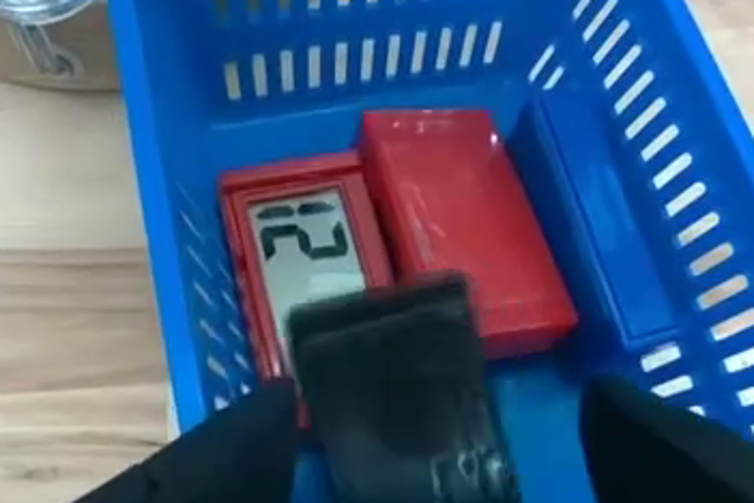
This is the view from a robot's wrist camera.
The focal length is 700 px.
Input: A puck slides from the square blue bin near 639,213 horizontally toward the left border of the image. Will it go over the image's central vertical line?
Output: yes
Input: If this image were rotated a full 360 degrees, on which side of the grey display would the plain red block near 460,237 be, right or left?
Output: right
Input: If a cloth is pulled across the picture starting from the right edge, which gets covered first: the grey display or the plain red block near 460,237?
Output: the plain red block
